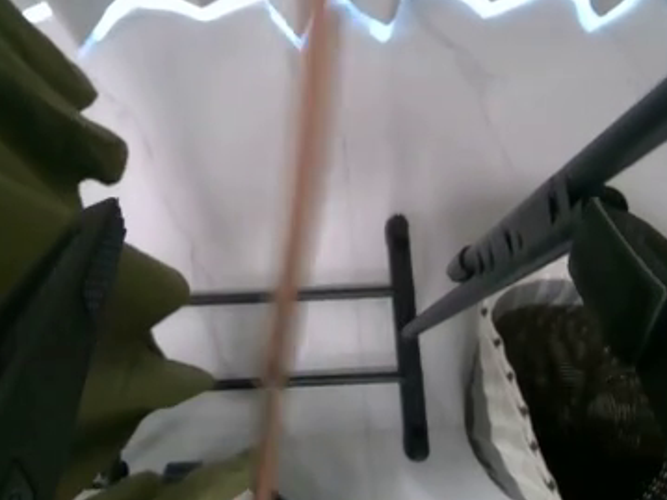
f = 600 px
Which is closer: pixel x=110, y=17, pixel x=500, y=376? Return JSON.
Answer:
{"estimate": "pixel x=500, y=376"}
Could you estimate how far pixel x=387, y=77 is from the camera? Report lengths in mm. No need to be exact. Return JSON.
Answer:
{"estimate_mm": 1153}
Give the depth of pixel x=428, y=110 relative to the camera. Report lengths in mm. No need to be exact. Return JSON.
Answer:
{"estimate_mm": 1142}
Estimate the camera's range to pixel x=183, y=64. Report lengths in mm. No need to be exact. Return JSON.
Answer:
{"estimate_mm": 1147}
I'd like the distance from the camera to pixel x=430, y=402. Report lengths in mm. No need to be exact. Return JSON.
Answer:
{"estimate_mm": 1035}
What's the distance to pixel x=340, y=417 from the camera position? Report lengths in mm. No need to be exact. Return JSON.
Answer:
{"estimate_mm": 1024}
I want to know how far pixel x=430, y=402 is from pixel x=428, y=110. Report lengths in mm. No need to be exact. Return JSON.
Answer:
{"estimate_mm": 533}
